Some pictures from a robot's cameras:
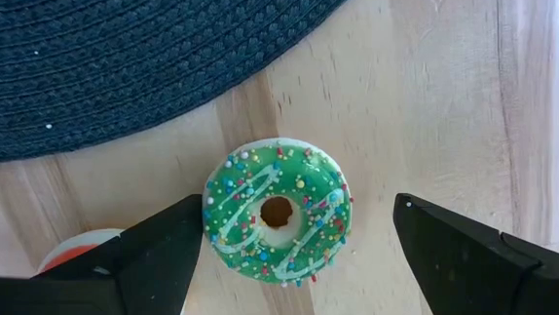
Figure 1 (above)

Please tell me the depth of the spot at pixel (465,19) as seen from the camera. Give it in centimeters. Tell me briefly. Around 10.7 centimetres.
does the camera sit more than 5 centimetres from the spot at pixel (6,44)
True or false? True
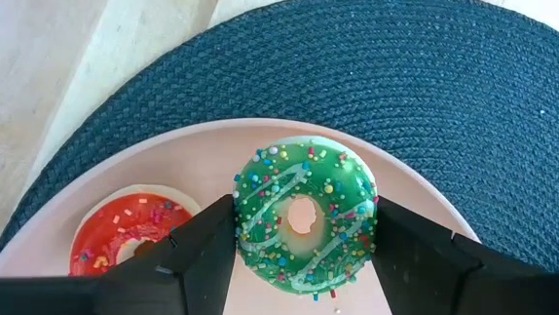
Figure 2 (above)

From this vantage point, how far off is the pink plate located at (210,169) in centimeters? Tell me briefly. Roughly 12.7 centimetres.
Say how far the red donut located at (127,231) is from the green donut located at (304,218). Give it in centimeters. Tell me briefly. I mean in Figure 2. Around 6.0 centimetres, point to point.
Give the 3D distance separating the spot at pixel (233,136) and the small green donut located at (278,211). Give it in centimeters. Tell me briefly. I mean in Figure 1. It's about 3.0 centimetres.
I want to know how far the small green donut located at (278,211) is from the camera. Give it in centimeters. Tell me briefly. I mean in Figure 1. Roughly 10.9 centimetres.
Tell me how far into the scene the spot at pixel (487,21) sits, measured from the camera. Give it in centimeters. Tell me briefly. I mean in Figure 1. 10.7 centimetres or so.
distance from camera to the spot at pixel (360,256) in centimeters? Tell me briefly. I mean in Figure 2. Looks like 9.3 centimetres.
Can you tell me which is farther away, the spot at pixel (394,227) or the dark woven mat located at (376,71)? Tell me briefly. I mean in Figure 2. The dark woven mat located at (376,71).
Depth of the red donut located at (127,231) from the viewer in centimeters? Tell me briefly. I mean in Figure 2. That's 10.6 centimetres.
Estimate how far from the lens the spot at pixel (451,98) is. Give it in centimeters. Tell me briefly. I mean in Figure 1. Somewhere near 11.2 centimetres.
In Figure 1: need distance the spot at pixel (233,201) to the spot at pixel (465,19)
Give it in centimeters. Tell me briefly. Close to 9.8 centimetres.
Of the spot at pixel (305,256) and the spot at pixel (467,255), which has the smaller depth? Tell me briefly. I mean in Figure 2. The spot at pixel (467,255), by the look of it.
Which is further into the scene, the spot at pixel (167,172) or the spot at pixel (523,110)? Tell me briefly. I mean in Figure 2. The spot at pixel (523,110) is the more distant one.
